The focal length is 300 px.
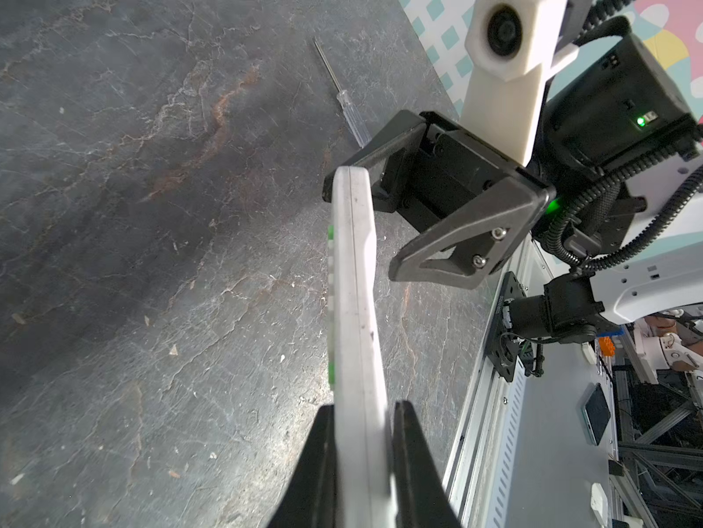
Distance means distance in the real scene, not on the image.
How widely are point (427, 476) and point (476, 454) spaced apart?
0.383m

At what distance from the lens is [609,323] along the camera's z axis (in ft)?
1.264

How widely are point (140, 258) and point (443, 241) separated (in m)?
0.191

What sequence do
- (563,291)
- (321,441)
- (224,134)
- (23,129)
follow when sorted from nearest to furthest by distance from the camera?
(321,441)
(23,129)
(224,134)
(563,291)

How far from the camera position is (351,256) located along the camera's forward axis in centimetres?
10.9

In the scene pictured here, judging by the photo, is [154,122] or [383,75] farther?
[383,75]

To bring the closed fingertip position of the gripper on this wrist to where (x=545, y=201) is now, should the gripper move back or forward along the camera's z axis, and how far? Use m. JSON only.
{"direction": "forward", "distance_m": 0.056}

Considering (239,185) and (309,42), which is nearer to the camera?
(239,185)

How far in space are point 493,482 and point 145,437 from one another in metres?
0.391

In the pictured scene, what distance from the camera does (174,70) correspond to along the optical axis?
9.57 inches

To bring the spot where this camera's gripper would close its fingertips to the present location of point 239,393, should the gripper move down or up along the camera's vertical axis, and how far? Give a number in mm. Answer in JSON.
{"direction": "down", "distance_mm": 37}

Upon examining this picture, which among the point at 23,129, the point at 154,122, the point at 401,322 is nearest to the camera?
the point at 23,129

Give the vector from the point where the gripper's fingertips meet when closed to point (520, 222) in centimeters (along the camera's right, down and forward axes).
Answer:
(8.4, -6.8, 5.3)

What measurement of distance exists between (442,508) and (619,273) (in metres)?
0.458

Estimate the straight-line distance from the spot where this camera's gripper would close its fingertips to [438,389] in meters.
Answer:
0.291

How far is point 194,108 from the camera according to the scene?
0.246 metres

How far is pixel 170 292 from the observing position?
0.204 m

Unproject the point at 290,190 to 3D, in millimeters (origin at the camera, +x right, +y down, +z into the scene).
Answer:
(-59, -67, 287)

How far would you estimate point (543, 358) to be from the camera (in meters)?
0.529

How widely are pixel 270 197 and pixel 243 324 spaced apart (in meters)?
0.108

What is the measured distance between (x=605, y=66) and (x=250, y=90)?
281 mm

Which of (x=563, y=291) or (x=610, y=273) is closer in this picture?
(x=610, y=273)

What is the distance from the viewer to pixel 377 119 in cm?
41.3

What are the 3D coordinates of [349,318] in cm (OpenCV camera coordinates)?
(0.0, 1.6, 9.4)

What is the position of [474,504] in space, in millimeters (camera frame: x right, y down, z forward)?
(143, 258, 341)

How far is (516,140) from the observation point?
163 mm

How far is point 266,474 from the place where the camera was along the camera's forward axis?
214mm
